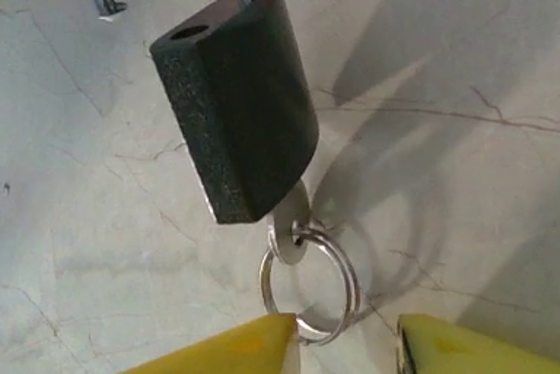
The small black padlock at 236,102 is the target. How far do I shift sideways and vertically to align? Answer in cm. left by 1.5 cm, up by 4.1 cm
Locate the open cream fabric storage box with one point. not in the image
Check whether the camera can see a grey key. yes
